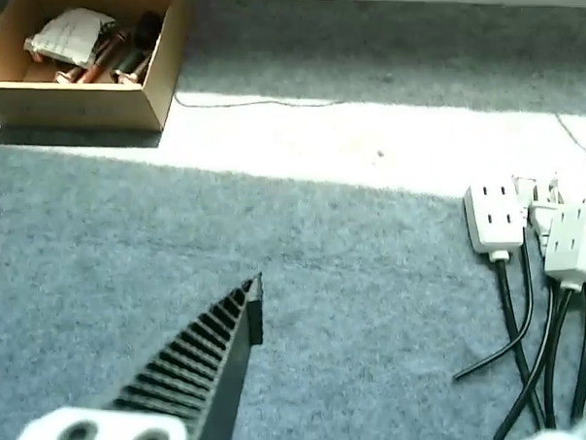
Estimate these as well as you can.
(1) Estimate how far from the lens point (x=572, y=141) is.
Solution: Roughly 0.344 m.
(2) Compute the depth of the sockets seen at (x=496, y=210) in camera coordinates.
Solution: Estimated at 0.295 m.
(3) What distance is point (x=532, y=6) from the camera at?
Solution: Somewhere near 0.422 m.
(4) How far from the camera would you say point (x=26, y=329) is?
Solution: Point (x=26, y=329) sits about 0.291 m away.
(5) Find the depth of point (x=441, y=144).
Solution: Maybe 0.349 m.
